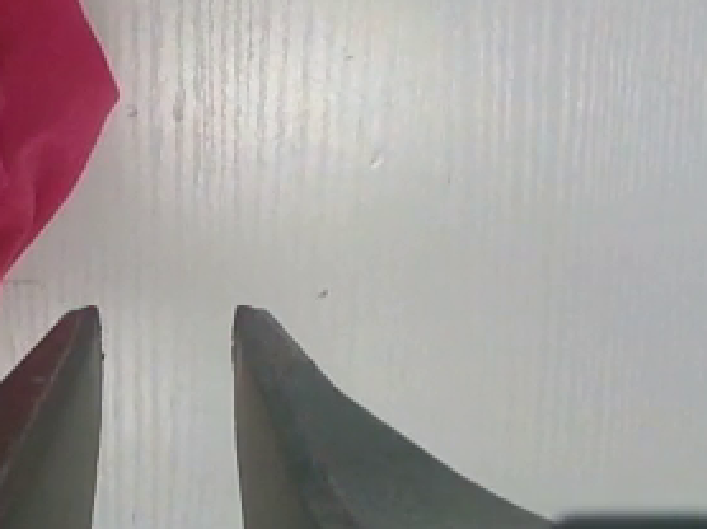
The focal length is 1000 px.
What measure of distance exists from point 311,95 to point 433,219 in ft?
0.166

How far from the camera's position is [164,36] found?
25.1cm

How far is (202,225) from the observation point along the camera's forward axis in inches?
10.51

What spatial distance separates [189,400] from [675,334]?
0.148 meters

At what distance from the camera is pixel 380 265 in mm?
285

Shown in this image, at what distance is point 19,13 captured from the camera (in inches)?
8.36

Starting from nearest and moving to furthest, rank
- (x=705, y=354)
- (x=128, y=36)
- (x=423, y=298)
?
(x=128, y=36)
(x=423, y=298)
(x=705, y=354)

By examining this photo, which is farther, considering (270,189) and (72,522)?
(270,189)

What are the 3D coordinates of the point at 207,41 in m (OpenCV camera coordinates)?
(-0.038, -0.058, 0.255)

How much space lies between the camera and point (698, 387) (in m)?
0.327

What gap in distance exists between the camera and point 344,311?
286mm

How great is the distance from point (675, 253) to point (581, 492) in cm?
7.9

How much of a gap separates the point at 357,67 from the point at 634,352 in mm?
123

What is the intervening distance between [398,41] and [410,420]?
0.110 meters

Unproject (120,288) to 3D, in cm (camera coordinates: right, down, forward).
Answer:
(-6.3, 0.7, 26.5)

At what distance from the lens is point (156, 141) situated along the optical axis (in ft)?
0.845

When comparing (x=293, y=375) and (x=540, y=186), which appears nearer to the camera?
(x=293, y=375)

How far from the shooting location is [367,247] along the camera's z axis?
0.928 ft

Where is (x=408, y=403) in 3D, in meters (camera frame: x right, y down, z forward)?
(0.015, 0.040, 0.300)

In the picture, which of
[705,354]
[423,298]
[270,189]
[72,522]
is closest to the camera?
[72,522]

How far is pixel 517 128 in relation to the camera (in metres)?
0.287
